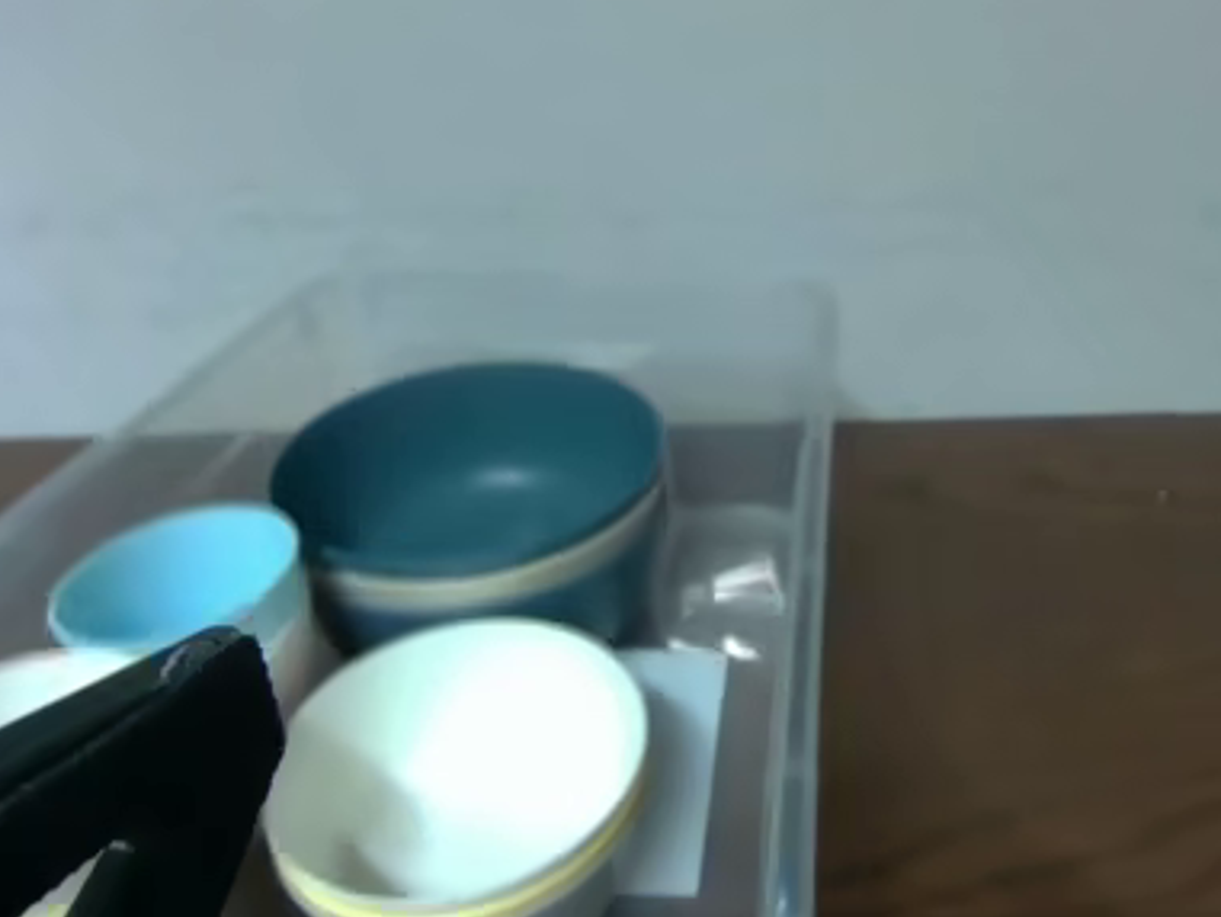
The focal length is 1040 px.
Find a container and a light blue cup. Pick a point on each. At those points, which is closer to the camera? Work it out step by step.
Container: pixel (719, 351), depth ~ 61.9 cm
Light blue cup: pixel (200, 572), depth ~ 36.9 cm
Comparison: 36.9 < 61.9
Answer: light blue cup
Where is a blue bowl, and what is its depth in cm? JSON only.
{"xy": [479, 463], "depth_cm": 51.5}
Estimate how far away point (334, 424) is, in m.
0.463
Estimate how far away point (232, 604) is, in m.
0.367
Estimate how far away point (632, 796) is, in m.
0.322
